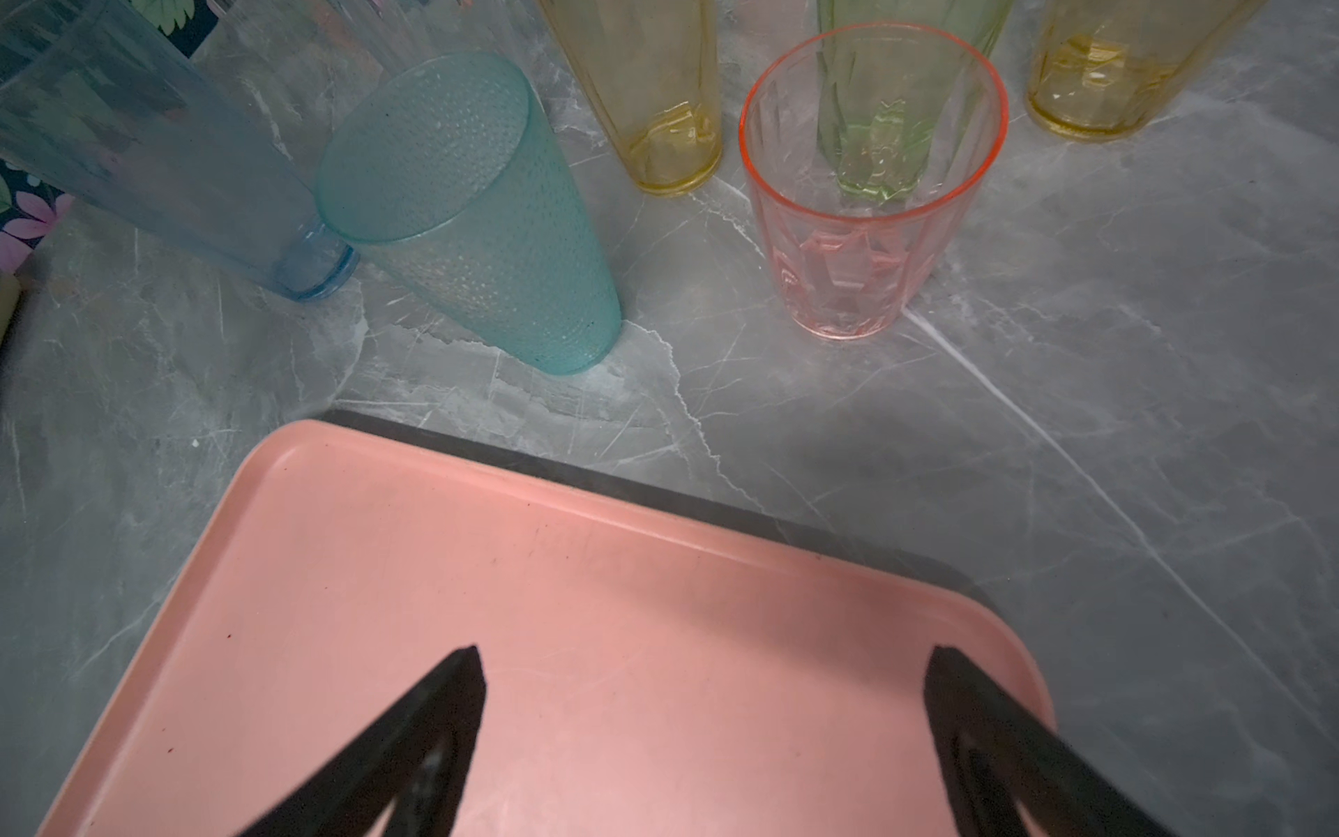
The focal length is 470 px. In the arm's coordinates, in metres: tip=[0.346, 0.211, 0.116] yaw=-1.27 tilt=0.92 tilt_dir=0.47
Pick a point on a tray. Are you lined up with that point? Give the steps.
Tray: at (704, 664)
Spot straight below the gripper: (749, 655)
Error right in the picture ≈ -0.019 m
Error up in the picture ≈ -0.003 m
Picture right, in the arm's axes = (cos(yaw), sin(yaw)) = (cos(-1.27), sin(-1.27)) = (0.296, -0.955)
Picture up, in the arm's axes = (-sin(yaw), cos(yaw)) = (0.955, 0.296)
Move = error right * picture right + error up * picture up = -0.019 * (0.296, -0.955) + (-0.003) * (0.955, 0.296) = (-0.008, 0.017) m
Target = tip + move = (0.346, 0.211) + (-0.008, 0.017) = (0.338, 0.228) m
Distance to move = sqrt((-0.008)^2 + 0.017^2) = 0.019 m
Lined up (within 0.02 m)? 0.019 < 0.02, so yes
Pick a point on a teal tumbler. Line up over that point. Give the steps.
Teal tumbler: at (490, 222)
Spot straight below the gripper: (749, 655)
Error right in the picture ≈ -0.062 m
Error up in the picture ≈ 0.117 m
Picture right, in the arm's axes = (cos(yaw), sin(yaw)) = (cos(-1.27), sin(-1.27)) = (0.296, -0.955)
Picture up, in the arm's axes = (-sin(yaw), cos(yaw)) = (0.955, 0.296)
Move = error right * picture right + error up * picture up = -0.062 * (0.296, -0.955) + 0.117 * (0.955, 0.296) = (0.093, 0.094) m
Target = tip + move = (0.346, 0.211) + (0.093, 0.094) = (0.439, 0.305) m
Distance to move = sqrt(0.093^2 + 0.094^2) = 0.132 m
Already lined up (within 0.02 m)? 0.132 >= 0.02, so no
